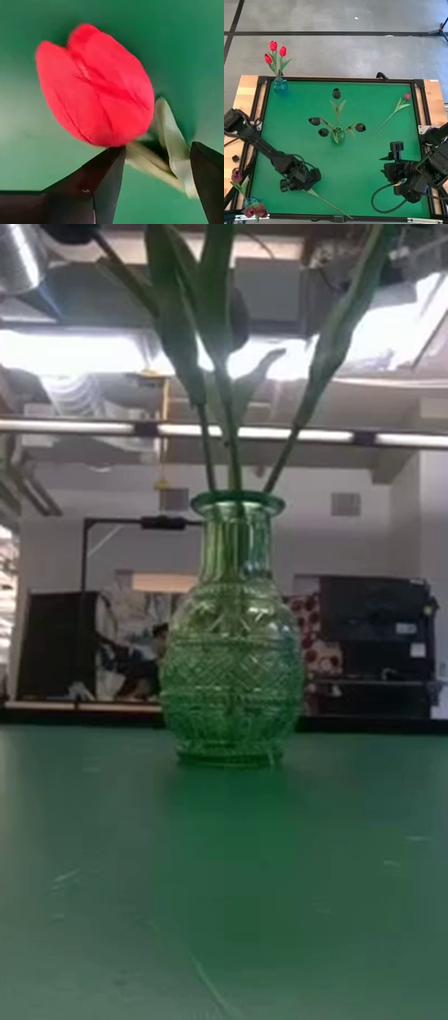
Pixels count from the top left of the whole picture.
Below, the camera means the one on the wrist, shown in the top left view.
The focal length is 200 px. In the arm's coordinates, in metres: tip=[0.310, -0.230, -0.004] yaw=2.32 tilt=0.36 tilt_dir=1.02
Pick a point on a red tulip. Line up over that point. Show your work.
Red tulip: pixel (97, 93)
Spot straight below the gripper: (151, 149)
Error right in the image ≈ -0.024 m
Error up in the image ≈ 0.042 m
Image right, in the arm's axes = (cos(yaw), sin(yaw)) = (cos(2.32), sin(2.32)) = (-0.681, 0.732)
Image up, in the arm's axes = (-sin(yaw), cos(yaw)) = (-0.732, -0.681)
Move = error right * image right + error up * image up = -0.024 * (-0.681, 0.732) + 0.042 * (-0.732, -0.681) = (-0.014, -0.046) m
New position = tip + move = (0.310, -0.230) + (-0.014, -0.046) = (0.296, -0.276) m
Length of the move = sqrt((-0.014)^2 + (-0.046)^2) = 0.048 m
Lined up before the move (within 0.02 m)? 0.048 >= 0.02, so no
